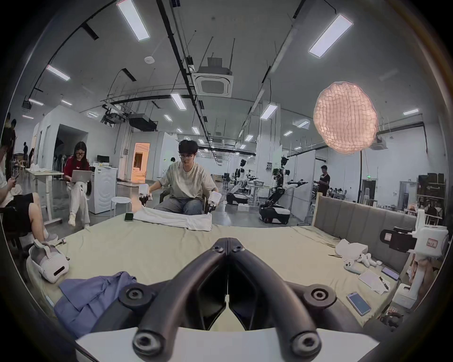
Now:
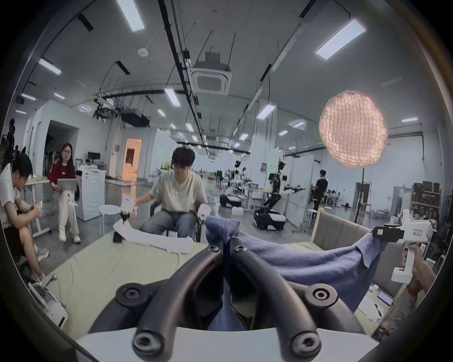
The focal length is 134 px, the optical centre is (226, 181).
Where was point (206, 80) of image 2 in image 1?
[209, 83]
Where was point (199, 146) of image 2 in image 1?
[206, 149]
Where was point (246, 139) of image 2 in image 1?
[252, 141]
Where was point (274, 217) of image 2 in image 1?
[279, 211]
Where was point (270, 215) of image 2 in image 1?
[275, 209]
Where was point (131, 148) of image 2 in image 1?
[139, 152]
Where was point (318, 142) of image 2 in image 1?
[322, 141]
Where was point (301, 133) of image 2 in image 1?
[305, 133]
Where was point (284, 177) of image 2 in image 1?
[287, 172]
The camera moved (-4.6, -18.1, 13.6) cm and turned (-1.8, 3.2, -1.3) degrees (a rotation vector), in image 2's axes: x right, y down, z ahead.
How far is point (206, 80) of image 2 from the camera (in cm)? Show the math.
Same point in image 1: (209, 83)
Lens distortion: too large to triangulate
Estimated depth ≈ 263.3 cm
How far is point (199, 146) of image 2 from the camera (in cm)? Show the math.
Same point in image 1: (206, 149)
Lens distortion: small
Without the rotation = (206, 149) rotated by (1.8, -3.2, 1.3) degrees = (199, 144)
Shift in y = 144 - 146 = -2 px, too small to triangulate
Estimated depth ≈ 766.0 cm
